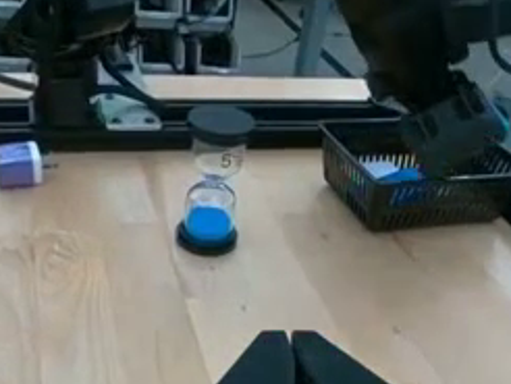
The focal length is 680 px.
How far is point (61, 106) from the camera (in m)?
0.581
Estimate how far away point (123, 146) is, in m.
0.606
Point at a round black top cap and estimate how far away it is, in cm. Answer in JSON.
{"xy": [221, 123], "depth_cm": 44.8}
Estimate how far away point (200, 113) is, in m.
0.455
